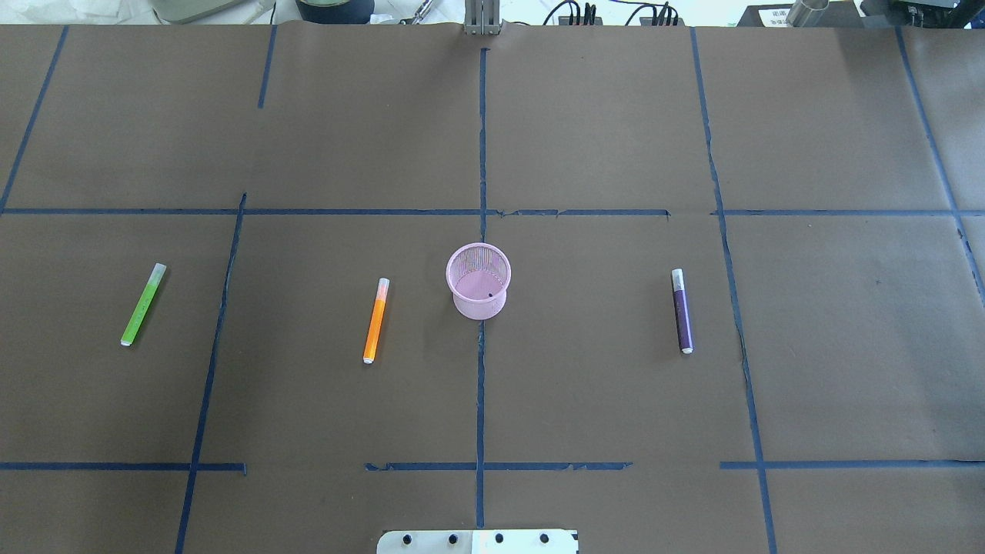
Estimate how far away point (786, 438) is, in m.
0.773
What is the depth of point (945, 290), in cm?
85.7
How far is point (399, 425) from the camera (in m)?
0.772
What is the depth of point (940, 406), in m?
0.792
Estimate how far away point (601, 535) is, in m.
0.728
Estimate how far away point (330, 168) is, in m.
0.929
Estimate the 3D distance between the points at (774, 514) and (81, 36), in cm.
143.8
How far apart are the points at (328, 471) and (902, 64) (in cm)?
124.1
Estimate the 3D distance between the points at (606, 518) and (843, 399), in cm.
39.7
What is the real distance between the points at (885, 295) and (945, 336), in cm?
10.2
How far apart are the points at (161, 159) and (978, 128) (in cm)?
145.0
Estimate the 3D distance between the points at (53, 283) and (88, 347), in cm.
13.0
